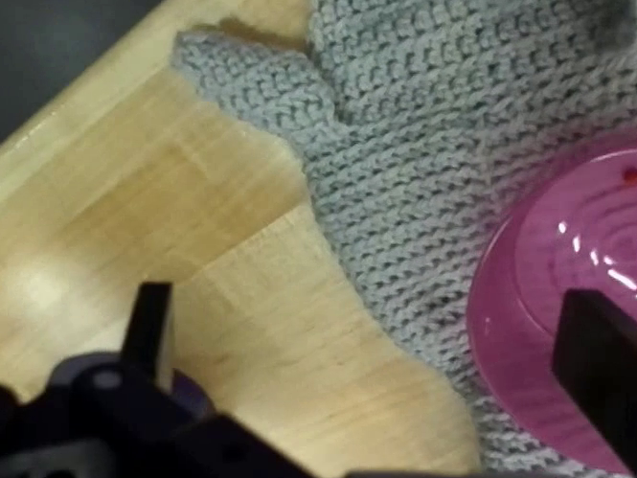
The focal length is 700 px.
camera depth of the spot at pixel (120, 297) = 32.2 cm.
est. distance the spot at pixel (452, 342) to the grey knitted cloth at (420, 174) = 7.2 cm.
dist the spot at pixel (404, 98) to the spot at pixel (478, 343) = 9.2 cm.
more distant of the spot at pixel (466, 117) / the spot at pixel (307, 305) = The spot at pixel (307, 305).
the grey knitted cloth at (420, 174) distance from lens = 26.2 cm.
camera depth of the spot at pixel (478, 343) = 26.2 cm.
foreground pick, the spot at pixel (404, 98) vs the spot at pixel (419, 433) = The spot at pixel (404, 98).
